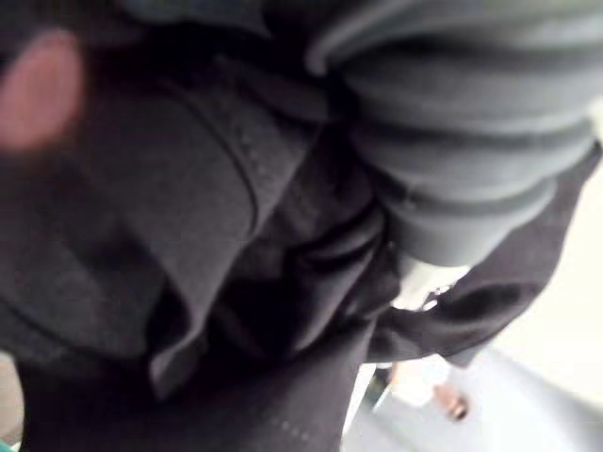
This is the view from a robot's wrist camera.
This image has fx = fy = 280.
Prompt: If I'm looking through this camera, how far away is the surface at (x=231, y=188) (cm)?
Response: About 6.6 centimeters.

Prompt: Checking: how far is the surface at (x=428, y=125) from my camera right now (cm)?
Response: About 6.7 centimeters.

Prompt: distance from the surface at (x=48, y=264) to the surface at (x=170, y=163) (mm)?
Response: About 50 millimeters.

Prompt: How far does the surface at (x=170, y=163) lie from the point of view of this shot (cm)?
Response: About 6.1 centimeters.

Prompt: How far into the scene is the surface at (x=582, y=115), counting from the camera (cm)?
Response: About 6.1 centimeters.

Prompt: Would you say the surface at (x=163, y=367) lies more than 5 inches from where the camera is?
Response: No.

